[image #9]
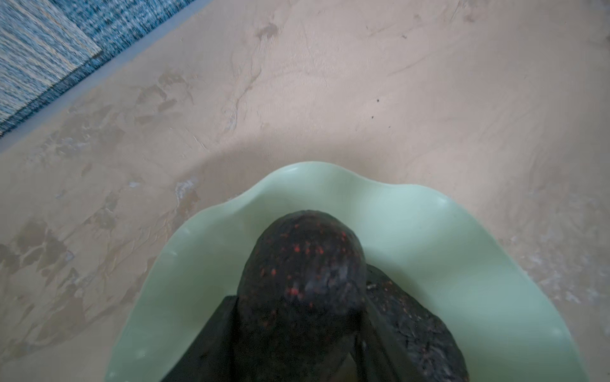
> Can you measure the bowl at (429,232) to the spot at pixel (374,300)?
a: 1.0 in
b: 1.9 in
b
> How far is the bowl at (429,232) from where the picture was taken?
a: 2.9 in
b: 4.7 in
b
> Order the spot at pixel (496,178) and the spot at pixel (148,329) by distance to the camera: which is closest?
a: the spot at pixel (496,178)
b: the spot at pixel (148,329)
b
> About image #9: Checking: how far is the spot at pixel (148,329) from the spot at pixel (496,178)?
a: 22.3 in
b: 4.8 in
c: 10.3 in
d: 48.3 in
c
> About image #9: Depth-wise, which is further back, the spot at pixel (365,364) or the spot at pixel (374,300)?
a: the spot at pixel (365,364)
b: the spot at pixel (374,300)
b
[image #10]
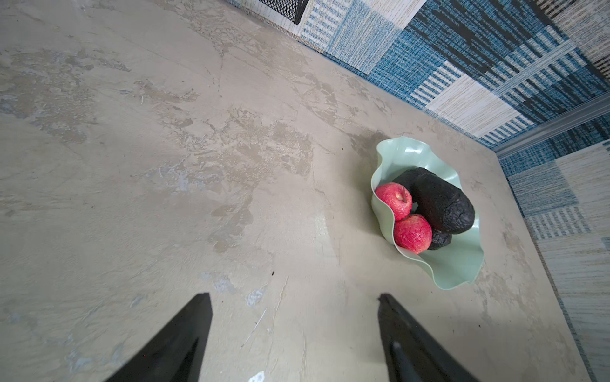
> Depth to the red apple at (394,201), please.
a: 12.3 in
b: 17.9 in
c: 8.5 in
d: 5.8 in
a
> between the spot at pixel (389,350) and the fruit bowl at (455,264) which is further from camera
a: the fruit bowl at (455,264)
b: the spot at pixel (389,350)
a
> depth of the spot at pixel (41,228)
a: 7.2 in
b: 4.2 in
a
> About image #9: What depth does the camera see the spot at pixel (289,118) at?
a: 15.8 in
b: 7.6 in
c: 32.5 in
b
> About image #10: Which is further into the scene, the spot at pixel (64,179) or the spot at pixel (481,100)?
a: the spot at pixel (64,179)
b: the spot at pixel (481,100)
b
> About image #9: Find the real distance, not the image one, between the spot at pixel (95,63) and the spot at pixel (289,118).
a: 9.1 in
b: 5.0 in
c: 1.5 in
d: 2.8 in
a
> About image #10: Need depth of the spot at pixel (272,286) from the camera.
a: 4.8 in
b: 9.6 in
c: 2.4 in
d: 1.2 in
b
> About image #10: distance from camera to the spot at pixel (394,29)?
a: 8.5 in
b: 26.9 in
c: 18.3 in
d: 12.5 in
c
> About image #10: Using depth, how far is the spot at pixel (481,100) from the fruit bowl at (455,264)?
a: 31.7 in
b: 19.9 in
b
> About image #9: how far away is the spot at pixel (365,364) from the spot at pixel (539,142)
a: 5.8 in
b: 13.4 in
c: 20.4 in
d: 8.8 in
d
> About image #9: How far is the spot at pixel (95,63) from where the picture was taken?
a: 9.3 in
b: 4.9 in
a
